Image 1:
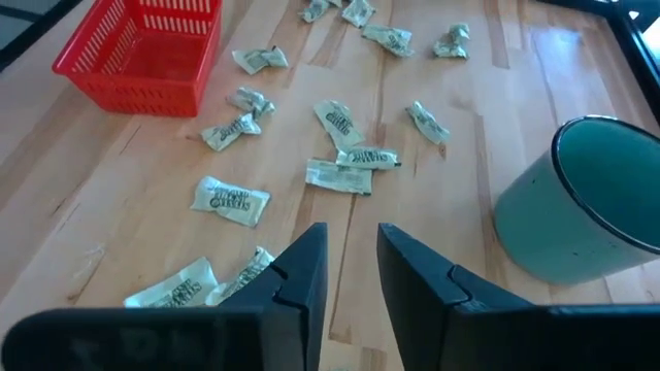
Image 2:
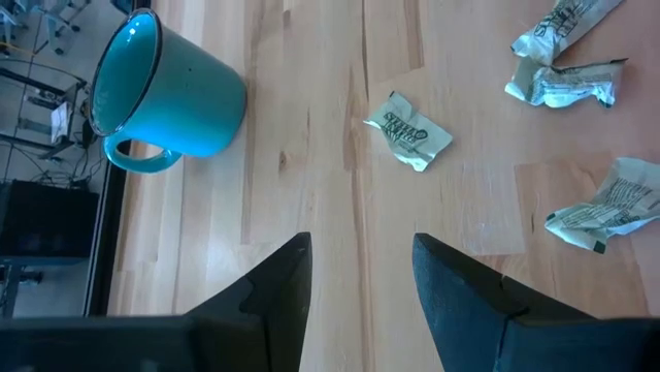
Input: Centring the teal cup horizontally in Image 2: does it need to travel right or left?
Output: Right.
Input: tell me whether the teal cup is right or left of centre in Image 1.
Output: Right.
